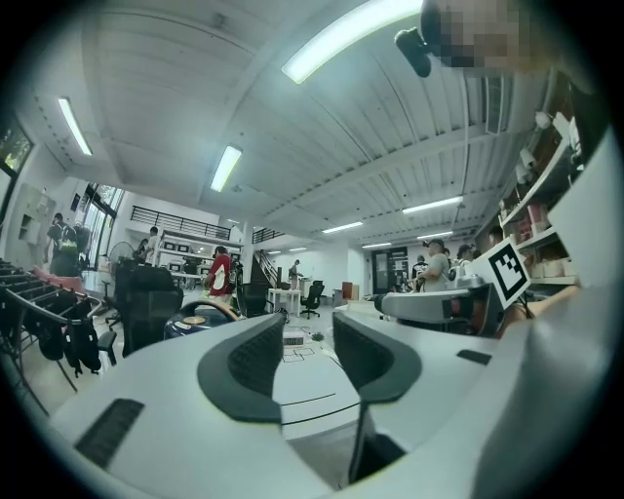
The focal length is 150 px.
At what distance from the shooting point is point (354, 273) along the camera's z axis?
491.9 cm

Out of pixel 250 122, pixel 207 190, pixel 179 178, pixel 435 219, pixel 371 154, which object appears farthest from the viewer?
pixel 435 219

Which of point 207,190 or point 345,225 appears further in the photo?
point 345,225

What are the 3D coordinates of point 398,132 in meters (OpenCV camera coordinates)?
(1.102, -1.420, 1.412)

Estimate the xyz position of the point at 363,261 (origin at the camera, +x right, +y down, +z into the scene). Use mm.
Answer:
(1890, 606, 5081)

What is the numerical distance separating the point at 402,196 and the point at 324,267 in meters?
3.43

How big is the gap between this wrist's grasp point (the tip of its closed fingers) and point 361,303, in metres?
1.87

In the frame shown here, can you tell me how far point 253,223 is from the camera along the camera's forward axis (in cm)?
403.9

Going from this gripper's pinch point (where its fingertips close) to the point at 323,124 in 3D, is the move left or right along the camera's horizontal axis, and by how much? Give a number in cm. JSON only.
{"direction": "right", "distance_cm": 14.4}

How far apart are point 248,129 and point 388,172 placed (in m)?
2.24

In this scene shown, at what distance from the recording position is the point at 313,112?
1.30 meters

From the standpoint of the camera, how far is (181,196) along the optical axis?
268.7cm

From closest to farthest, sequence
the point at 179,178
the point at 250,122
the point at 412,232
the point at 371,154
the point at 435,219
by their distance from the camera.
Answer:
the point at 250,122, the point at 371,154, the point at 179,178, the point at 435,219, the point at 412,232

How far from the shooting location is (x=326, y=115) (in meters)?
1.34

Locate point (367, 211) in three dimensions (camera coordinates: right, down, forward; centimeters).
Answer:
(147.5, -88.5, 364.1)

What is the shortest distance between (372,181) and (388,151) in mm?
746

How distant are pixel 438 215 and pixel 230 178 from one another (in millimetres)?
5263

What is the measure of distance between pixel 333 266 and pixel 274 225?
8.054 ft

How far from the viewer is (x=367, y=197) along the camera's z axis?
9.902 ft

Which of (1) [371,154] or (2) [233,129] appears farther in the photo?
(1) [371,154]

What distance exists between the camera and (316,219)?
171.54 inches

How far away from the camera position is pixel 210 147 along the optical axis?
1.66 m

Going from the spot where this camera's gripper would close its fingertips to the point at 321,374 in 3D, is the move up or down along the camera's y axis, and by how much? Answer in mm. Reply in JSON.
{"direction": "down", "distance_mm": 478}

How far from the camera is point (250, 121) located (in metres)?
1.37

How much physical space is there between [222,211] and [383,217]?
4347mm

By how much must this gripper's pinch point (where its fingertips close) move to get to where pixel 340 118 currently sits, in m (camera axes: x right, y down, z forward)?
(0.339, -1.505, 1.249)
